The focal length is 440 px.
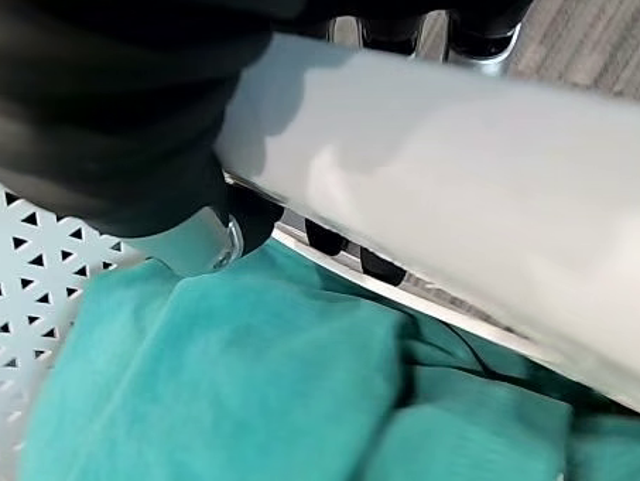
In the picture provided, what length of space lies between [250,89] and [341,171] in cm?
2.2

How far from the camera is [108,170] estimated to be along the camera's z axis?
6.4cm

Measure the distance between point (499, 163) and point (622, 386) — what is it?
37 millimetres

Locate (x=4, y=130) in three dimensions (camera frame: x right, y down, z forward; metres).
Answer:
(-0.039, -0.014, 0.058)

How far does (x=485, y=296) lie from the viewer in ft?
0.215

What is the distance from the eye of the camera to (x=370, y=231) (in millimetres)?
69

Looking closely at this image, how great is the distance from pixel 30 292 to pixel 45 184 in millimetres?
143

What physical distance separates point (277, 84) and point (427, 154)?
2.8 cm

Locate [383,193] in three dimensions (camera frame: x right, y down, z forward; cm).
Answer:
(0.9, -0.7, 6.3)

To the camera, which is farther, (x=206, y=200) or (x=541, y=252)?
(x=206, y=200)

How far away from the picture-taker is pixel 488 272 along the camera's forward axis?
0.061 m

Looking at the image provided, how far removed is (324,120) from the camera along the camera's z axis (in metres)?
0.069

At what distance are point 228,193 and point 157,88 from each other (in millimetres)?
32

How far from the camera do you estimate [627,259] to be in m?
0.052

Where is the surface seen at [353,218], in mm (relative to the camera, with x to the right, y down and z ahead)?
(5, -3, 70)

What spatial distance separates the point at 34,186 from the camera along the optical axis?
0.215 feet

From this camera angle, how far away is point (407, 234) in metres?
0.064

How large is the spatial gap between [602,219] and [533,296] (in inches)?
0.50

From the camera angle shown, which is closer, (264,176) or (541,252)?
(541,252)

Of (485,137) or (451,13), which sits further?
(451,13)

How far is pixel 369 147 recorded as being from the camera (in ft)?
0.212
